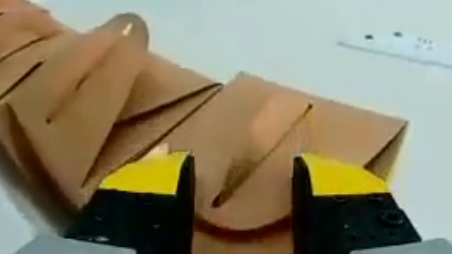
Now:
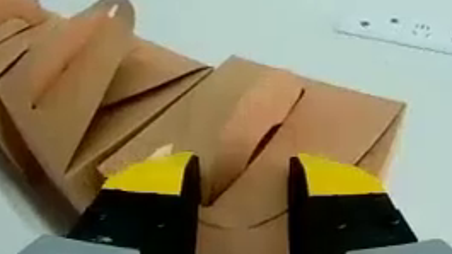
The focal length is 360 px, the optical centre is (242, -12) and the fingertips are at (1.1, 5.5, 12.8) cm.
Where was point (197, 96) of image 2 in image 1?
[207, 111]
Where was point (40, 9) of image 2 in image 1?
[50, 21]
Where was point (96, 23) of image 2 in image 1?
[111, 40]
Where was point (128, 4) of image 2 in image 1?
[142, 23]
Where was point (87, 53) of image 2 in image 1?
[102, 70]
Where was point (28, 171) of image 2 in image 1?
[40, 182]
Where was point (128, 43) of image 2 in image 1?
[142, 60]
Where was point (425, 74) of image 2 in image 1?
[428, 89]
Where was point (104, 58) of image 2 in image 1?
[119, 75]
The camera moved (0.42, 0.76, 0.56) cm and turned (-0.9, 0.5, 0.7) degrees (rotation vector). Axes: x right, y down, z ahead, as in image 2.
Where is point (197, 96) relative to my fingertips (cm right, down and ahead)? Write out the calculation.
Match in image 1: (207, 111)
Lens distortion: too large to triangulate
Depth by eye ≈ 16.0 cm
Right of the camera ≈ -2.1 cm
Down from the camera ≈ 5.0 cm
Offset = (right, down, depth) − fingertips = (-2.1, 5.0, 16.0) − (1.1, 5.5, 12.8) = (-3.2, -0.5, 3.2) cm
If I closed now, would that point be between the fingertips? no
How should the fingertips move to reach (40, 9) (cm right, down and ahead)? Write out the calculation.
Match in image 1: (50, 21)
Lens distortion: too large to triangulate
Depth by eye ≈ 23.9 cm
Right of the camera ≈ -15.2 cm
Down from the camera ≈ 1.5 cm
Offset = (right, down, depth) − fingertips = (-15.2, 1.5, 23.9) − (1.1, 5.5, 12.8) = (-16.3, -4.0, 11.1) cm
If I closed now, would that point be between the fingertips? no
